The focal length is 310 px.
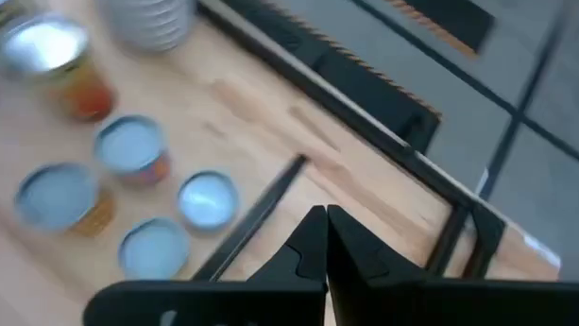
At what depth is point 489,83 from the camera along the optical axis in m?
1.895

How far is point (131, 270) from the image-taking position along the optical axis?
11.94 inches

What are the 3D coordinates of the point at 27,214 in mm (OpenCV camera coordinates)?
(-233, 45, 274)

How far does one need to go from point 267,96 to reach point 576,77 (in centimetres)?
263.6

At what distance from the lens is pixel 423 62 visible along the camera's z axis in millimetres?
1829

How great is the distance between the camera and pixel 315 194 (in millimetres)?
450

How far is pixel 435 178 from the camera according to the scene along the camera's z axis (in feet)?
1.605

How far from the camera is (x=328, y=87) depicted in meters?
0.513

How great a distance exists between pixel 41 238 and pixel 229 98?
295 millimetres

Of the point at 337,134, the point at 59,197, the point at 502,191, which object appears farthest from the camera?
the point at 502,191

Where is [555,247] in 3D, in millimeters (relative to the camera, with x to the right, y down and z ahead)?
(1388, 438, 1557)

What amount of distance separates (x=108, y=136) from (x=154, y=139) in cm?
4.6

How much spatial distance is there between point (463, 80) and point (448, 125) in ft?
1.226

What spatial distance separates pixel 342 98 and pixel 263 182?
196 mm

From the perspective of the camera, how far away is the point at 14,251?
0.347 m

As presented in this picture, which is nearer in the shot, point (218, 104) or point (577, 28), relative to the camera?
point (218, 104)

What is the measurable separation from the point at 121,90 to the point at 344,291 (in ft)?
1.531

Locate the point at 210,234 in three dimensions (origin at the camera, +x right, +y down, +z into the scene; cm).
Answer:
(-9.2, 8.4, 35.9)

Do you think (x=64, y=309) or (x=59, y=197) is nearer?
(x=59, y=197)

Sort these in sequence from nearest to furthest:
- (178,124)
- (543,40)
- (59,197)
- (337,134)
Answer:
(59,197), (178,124), (337,134), (543,40)

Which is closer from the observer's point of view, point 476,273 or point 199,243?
point 199,243

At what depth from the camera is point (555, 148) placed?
1.812 m

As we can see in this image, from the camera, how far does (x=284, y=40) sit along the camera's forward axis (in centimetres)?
88.6
